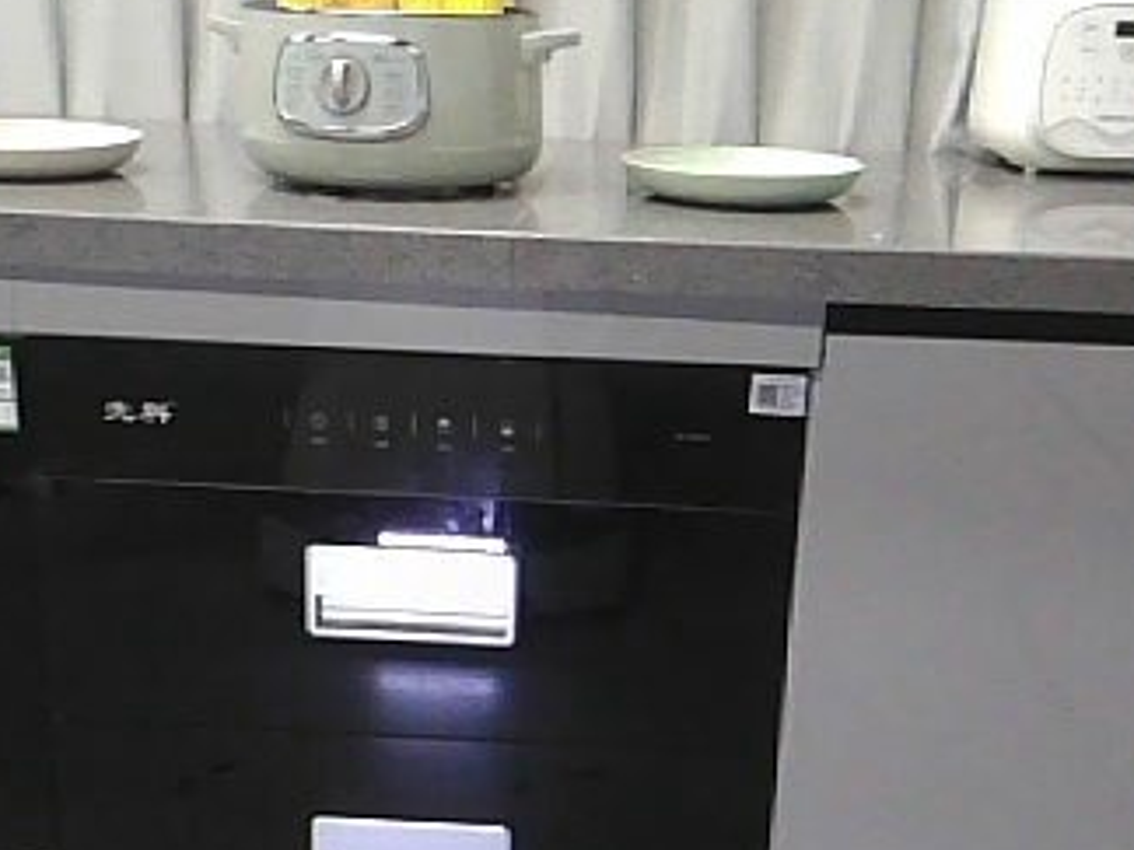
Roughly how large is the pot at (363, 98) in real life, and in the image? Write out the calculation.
True size ≈ 24.1 cm
Endpoints: (234, 95), (542, 103)
Size in pixels = √((542 − 234)² + (103 − 95)²) = 308 px
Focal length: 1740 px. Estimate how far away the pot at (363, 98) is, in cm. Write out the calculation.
Depth = focal length × true size ÷ size in pixels = 1740 × 24.1 ÷ 308 = 136.1 cm
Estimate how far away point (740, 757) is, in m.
1.392
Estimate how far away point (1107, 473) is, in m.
1.274
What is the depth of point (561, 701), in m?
1.382
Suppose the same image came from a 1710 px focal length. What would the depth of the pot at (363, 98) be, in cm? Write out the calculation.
Depth = focal length × true size ÷ size in pixels = 1710 × 24.1 ÷ 308 = 133.8 cm
